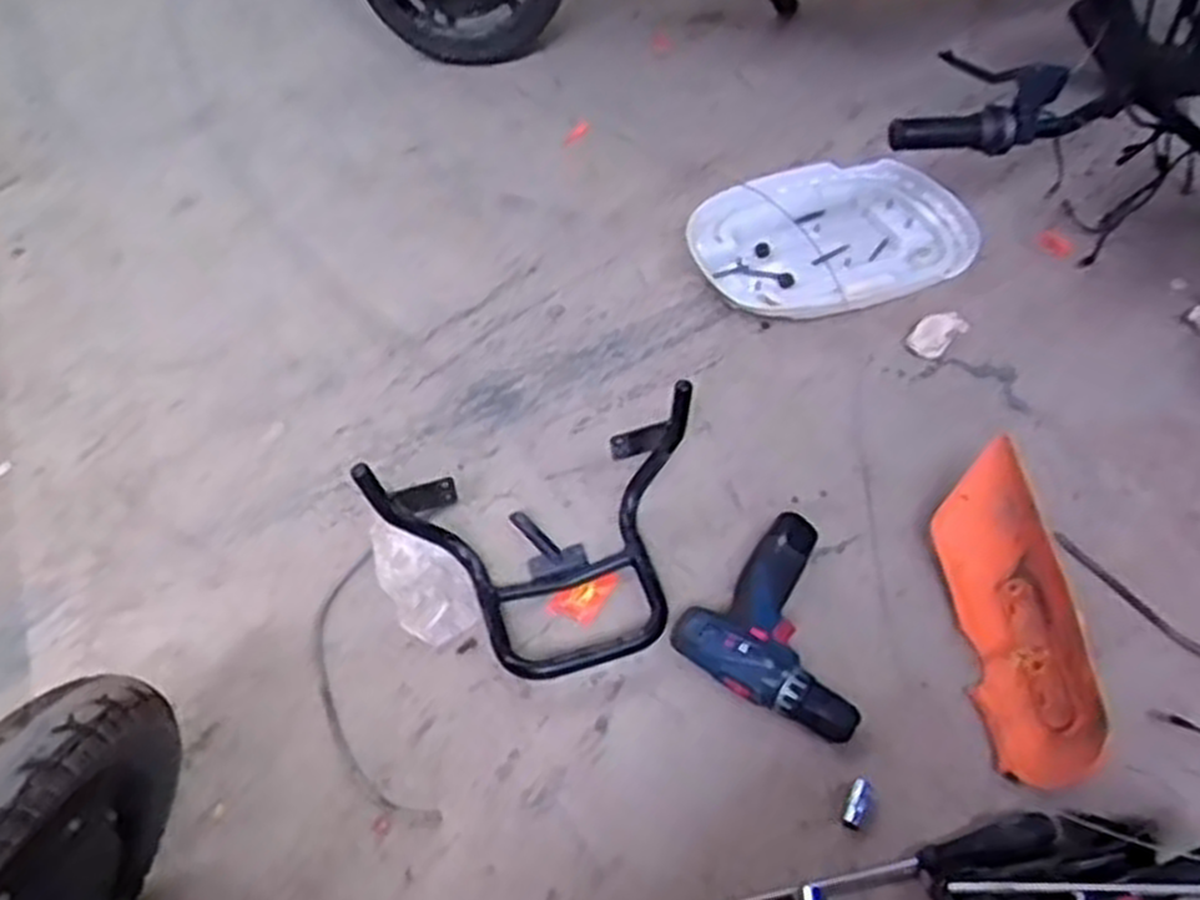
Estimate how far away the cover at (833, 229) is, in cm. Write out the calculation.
Edge pixels: (699, 271), (963, 204)
True size ≈ 36.5 cm
Apparent size = √((963 - 699)² + (271 - 204)²) = 272 px
Focal length ≈ 1000 px
Depth = focal length × true size / apparent size = 1000 × 36.5 / 272 = 134.2 cm
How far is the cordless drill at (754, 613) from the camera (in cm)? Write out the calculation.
Edge pixels: (697, 605), (837, 742)
True size ≈ 18.4 cm
Apparent size = √((837 - 697)² + (742 - 605)²) = 196 px
Depth = focal length × true size / apparent size = 1000 × 18.4 / 196 = 93.9 cm
